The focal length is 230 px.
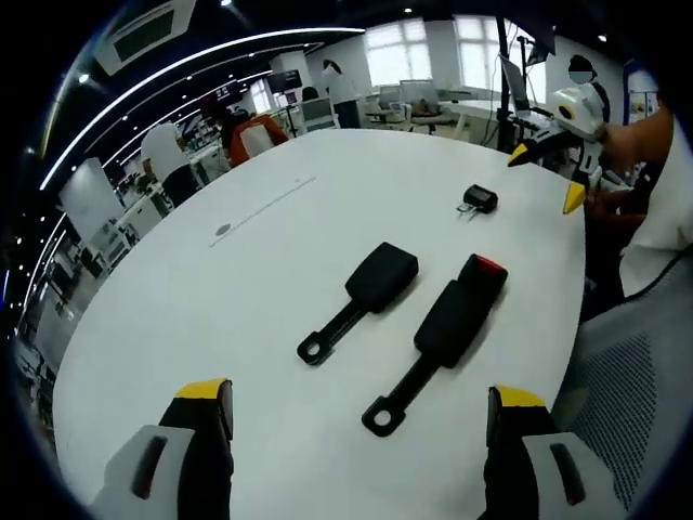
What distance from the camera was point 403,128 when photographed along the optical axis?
2.47 metres

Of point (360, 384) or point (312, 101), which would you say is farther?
point (312, 101)

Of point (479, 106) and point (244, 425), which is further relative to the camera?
point (479, 106)

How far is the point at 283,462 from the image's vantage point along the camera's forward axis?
0.14m

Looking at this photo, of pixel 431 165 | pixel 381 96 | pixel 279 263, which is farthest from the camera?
pixel 381 96

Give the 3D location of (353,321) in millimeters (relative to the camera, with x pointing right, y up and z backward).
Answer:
(-3, -44, -226)

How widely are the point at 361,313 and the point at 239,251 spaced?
23.8 centimetres

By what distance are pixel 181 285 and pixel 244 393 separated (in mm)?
254

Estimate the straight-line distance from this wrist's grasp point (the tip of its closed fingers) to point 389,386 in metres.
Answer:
0.08

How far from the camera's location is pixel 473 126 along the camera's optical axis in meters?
2.02

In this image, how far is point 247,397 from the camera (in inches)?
7.29

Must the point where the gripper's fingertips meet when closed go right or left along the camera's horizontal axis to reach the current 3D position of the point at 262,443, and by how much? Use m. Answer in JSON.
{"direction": "left", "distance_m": 0.088}

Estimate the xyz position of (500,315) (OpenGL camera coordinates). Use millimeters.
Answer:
(147, -39, -199)

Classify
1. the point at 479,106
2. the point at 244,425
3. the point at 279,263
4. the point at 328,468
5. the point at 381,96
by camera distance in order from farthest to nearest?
the point at 381,96 → the point at 479,106 → the point at 279,263 → the point at 244,425 → the point at 328,468

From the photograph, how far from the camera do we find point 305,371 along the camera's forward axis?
0.20 m

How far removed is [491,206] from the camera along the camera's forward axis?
0.31 m

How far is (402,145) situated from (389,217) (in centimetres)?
36.8

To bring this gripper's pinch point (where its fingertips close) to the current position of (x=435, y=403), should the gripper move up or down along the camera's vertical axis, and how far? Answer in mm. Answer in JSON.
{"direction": "down", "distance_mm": 46}

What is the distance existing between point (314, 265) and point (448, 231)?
0.19 m

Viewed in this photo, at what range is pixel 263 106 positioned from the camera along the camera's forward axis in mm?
3508

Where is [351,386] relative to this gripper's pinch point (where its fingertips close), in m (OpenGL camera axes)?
(-0.008, -0.036, -0.068)

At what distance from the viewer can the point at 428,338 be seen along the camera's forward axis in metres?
0.18

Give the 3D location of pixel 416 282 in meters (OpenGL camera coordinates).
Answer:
(0.065, -0.005, -0.246)

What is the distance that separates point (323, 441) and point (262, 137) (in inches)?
76.77

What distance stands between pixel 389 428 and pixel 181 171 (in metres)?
2.73

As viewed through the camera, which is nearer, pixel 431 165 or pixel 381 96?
pixel 431 165

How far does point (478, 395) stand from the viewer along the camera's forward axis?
6.13 inches
